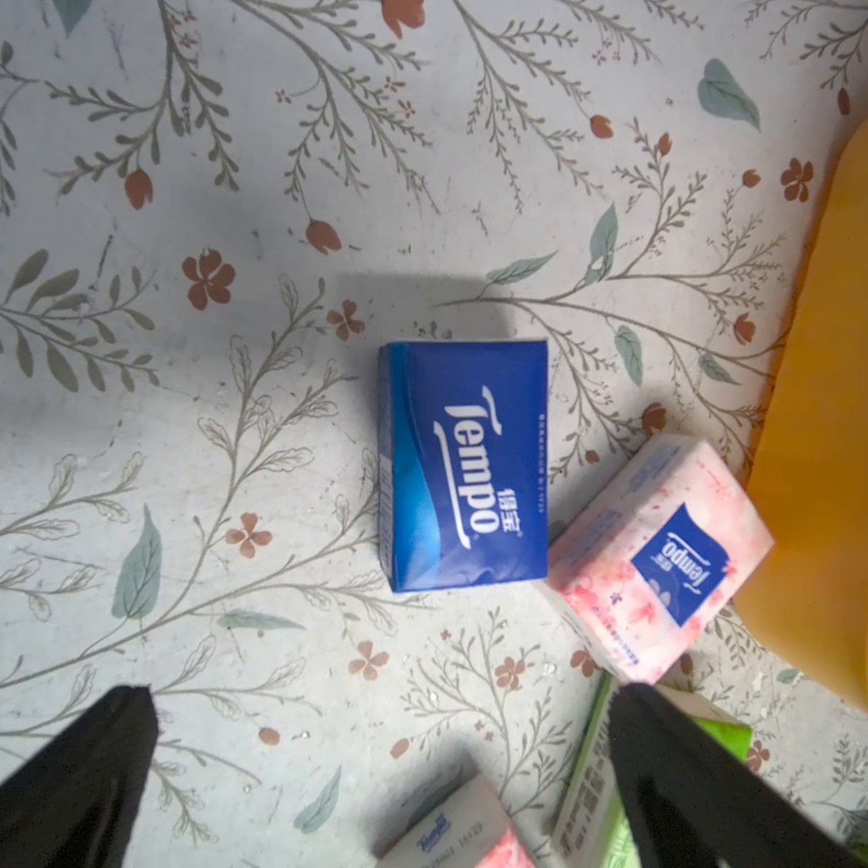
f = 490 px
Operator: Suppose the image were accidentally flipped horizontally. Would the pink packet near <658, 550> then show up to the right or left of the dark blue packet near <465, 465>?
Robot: left
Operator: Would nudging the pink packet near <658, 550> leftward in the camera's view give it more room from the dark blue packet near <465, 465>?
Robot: no
